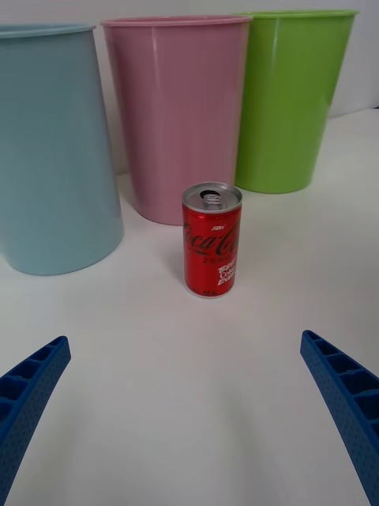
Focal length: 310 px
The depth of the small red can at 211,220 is 25.2 cm.
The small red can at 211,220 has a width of 4.8 cm.
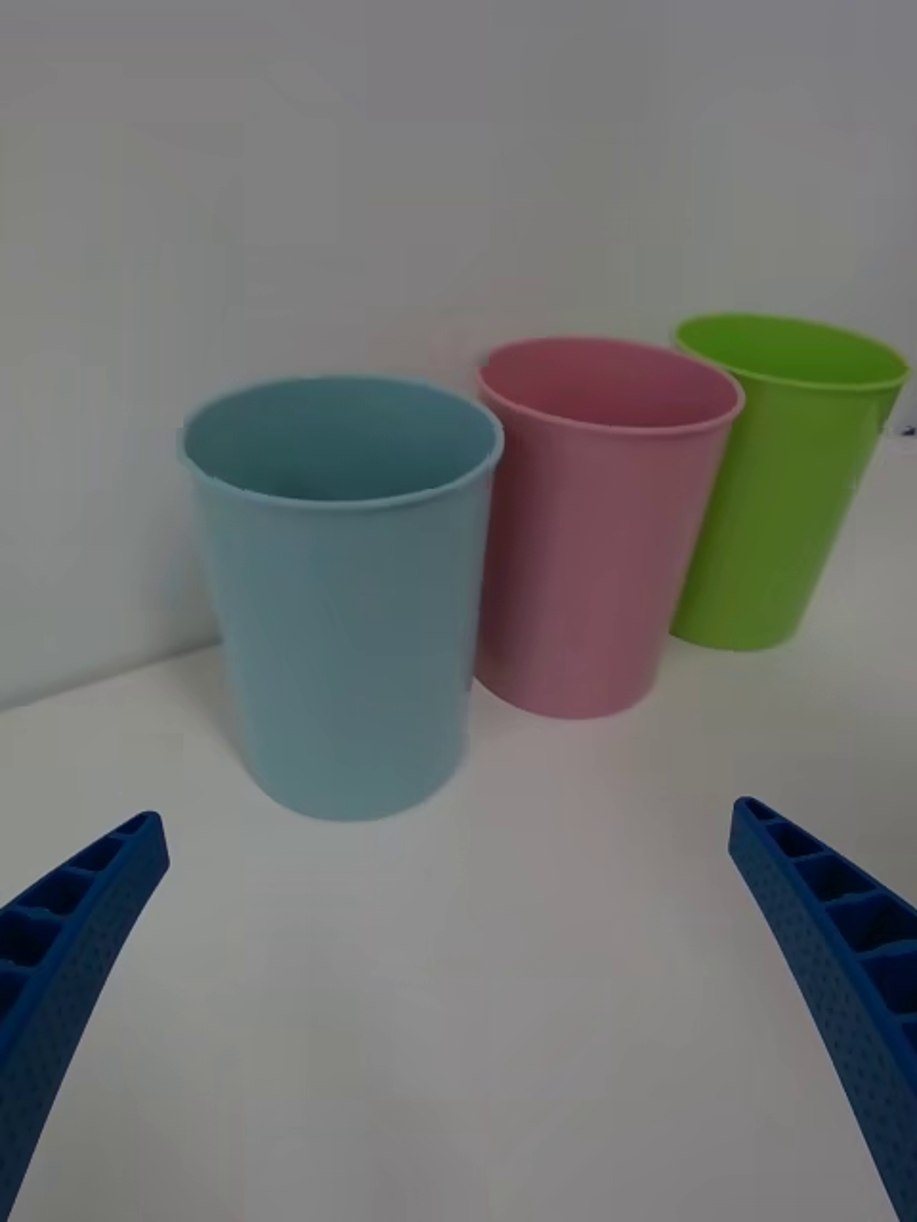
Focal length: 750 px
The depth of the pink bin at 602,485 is 41.9 cm.
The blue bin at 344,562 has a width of 14.0 cm.
